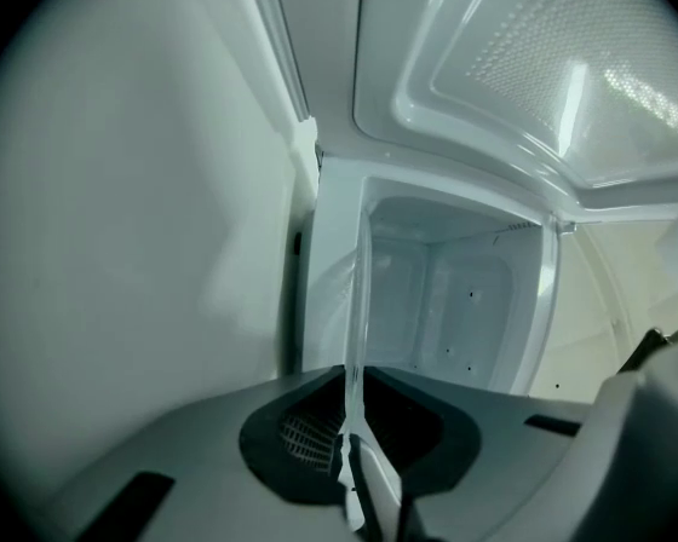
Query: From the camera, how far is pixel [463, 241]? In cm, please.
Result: Around 25.4 centimetres.
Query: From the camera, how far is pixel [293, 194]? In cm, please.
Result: Around 11.7 centimetres.
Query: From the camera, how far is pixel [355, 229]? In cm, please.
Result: Around 10.8 centimetres.
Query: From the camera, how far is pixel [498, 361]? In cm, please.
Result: Around 15.0 centimetres.
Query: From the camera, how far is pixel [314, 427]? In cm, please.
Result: Around 7.1 centimetres.
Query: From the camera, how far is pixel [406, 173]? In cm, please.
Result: Around 10.6 centimetres.
